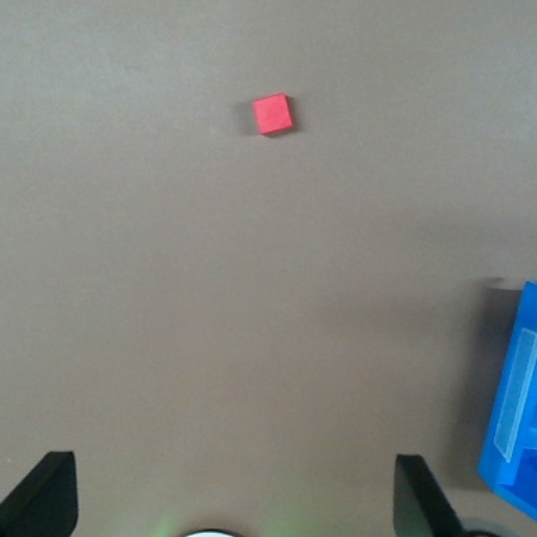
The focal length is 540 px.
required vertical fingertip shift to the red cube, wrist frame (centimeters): up by 19.9
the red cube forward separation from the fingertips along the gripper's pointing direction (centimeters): 38.1
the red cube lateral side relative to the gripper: right
